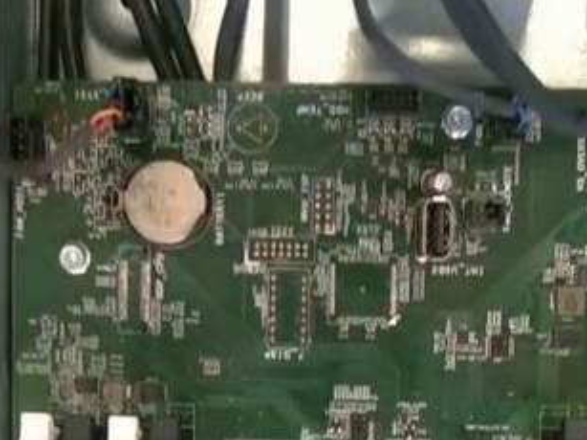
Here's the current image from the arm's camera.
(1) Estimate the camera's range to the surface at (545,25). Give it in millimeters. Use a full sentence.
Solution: From the lens, the surface at (545,25) is about 201 mm away.
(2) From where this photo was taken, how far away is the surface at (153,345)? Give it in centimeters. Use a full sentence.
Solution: The surface at (153,345) sits 19.0 cm from the camera.
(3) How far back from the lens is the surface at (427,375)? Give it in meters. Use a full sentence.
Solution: Relative to the camera, the surface at (427,375) sits at a depth of 0.186 m.
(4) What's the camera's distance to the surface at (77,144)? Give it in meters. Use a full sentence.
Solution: The surface at (77,144) has a depth from the camera of 0.175 m.
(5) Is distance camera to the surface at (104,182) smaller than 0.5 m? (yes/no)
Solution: Yes.
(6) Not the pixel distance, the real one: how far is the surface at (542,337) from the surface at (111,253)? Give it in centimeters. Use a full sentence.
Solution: The vector from the surface at (542,337) to the surface at (111,253) has a length of 10.9 cm.
